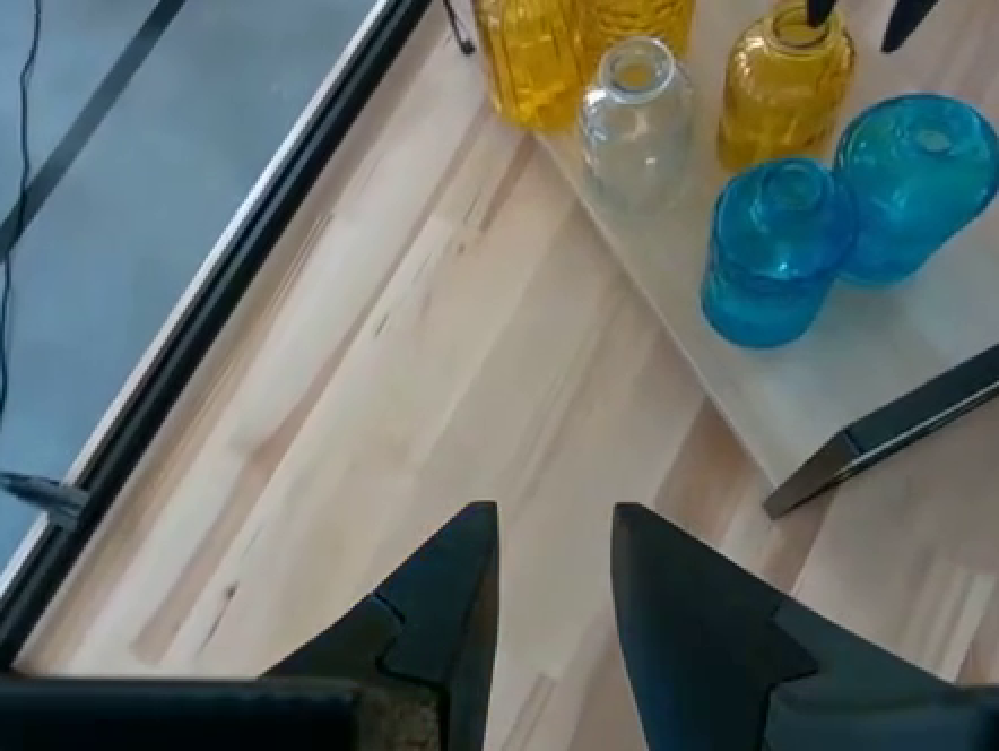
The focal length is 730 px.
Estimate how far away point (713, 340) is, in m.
0.40
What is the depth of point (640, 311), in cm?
46.1
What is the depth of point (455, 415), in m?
0.47
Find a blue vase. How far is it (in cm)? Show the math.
Pixel: (923, 152)
Endpoints: (915, 95), (926, 260)
Span in the image = √((926 - 915)² + (260 - 95)²) = 165 px
Actual span ≈ 7.4 cm
Depth = focal length × actual span / span in the image = 730 × 7.4 / 165 = 32.7 cm
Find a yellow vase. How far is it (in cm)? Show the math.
Pixel: (792, 59)
Endpoints: (725, 70), (839, 107)
Span in the image = √((839 - 725)² + (107 - 70)²) = 120 px
Actual span ≈ 6.1 cm
Depth = focal length × actual span / span in the image = 730 × 6.1 / 120 = 37.1 cm
